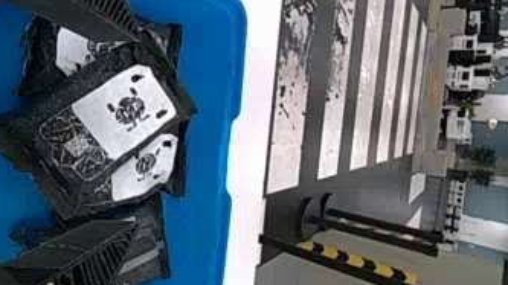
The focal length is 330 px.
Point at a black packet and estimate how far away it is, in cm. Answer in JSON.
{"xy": [43, 136], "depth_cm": 22.4}
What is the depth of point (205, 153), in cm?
35.1
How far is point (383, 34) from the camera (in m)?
3.636
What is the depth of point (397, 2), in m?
3.959
